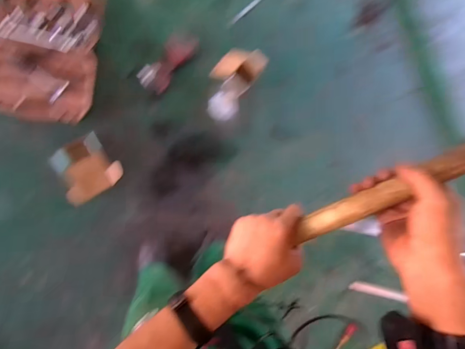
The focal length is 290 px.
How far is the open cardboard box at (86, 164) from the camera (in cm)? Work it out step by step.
Opposite edges: (66, 196), (122, 168)
Actual size ≈ 26.3 cm
Size in the image = √((122 - 66)² + (196 - 168)²) = 63 px
Depth = focal length × actual size / size in the image = 290 × 26.3 / 63 = 121.1 cm
